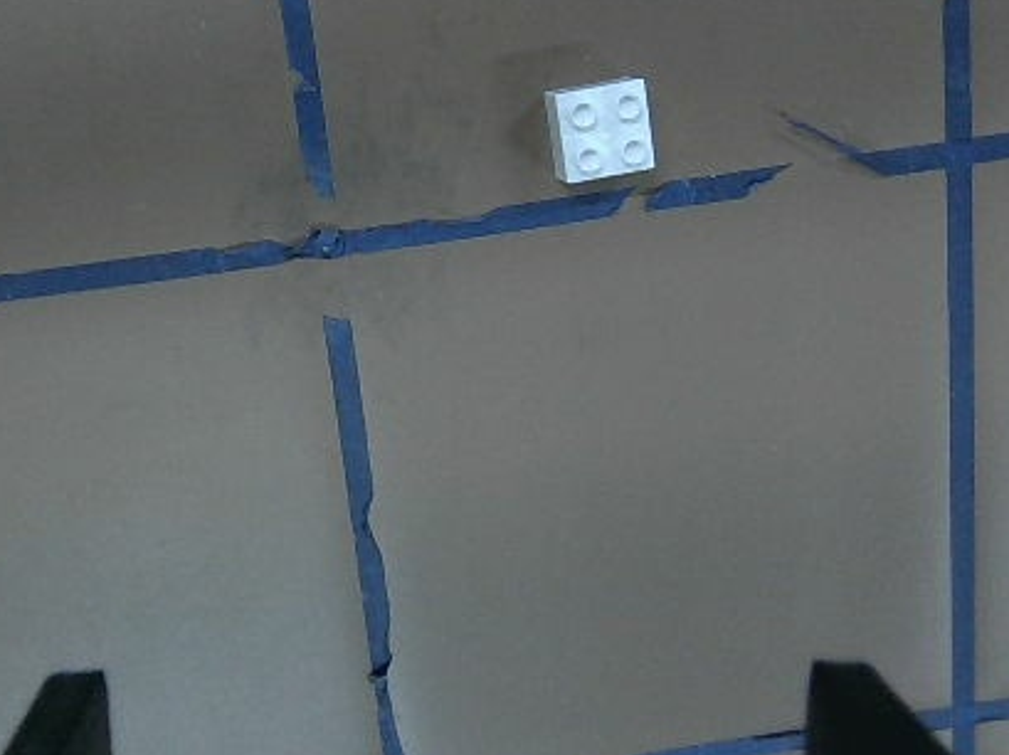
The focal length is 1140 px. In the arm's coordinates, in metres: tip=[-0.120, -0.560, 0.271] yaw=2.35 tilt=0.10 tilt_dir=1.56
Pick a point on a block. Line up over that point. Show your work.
Block: pixel (600, 132)
Spot straight below the gripper: (348, 318)
Gap right in the image ≈ 0.089 m
Gap up in the image ≈ 0.068 m
Image right, in the arm's axes = (cos(yaw), sin(yaw)) = (cos(2.35), sin(2.35)) = (-0.703, 0.711)
Image up, in the arm's axes = (-sin(yaw), cos(yaw)) = (-0.711, -0.703)
Move = gap right × image right + gap up × image up = 0.089 × (-0.703, 0.711) + 0.068 × (-0.711, -0.703) = (-0.111, 0.015) m
Target = tip + move = (-0.120, -0.560) + (-0.111, 0.015) = (-0.231, -0.545) m
Distance to move = √((-0.111)² + 0.015²) = 0.112 m
Lined up before moving (within 0.02 m)? 0.112 ≥ 0.02, so no
